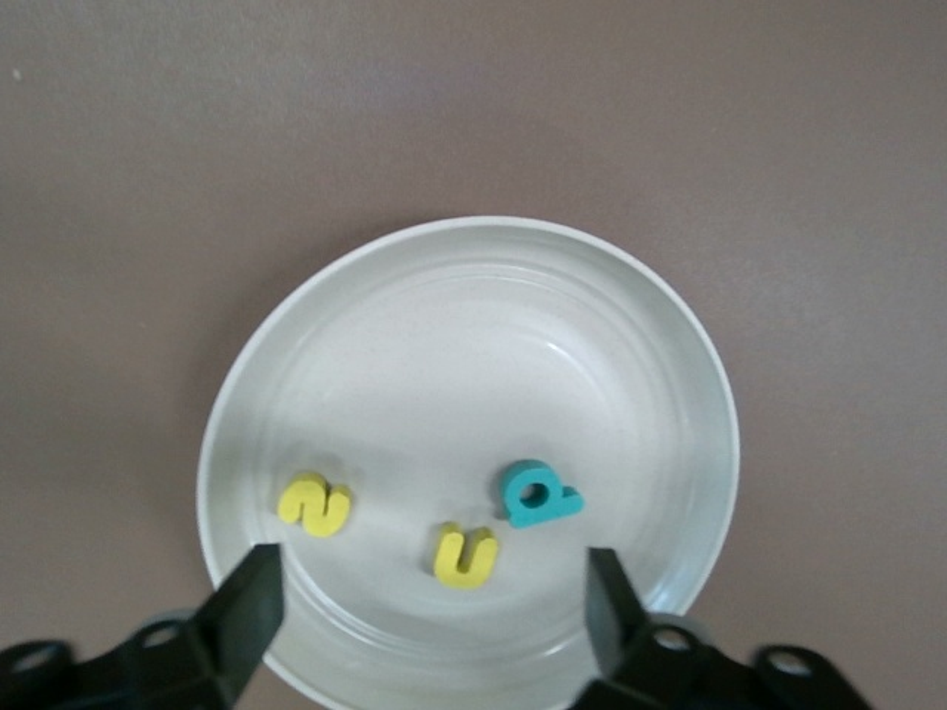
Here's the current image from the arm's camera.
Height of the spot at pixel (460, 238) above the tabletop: 21 millimeters
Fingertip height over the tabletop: 66 millimeters
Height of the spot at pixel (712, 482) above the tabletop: 18 millimeters
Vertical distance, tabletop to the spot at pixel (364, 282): 16 millimeters
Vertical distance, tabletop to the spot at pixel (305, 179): 0 millimeters
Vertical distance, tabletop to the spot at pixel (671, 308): 23 millimeters
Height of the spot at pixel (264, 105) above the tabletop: 0 millimeters
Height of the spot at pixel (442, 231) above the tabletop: 27 millimeters
